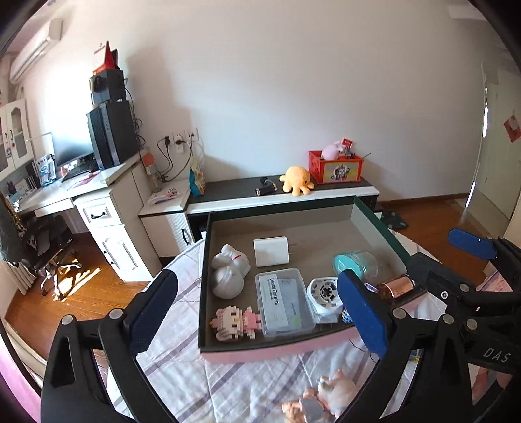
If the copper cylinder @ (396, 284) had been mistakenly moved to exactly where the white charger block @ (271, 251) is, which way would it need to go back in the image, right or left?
Right.
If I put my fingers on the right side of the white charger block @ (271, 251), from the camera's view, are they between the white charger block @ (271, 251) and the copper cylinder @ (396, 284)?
Yes.
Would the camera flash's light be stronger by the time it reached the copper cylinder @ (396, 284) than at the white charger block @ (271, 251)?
Yes.
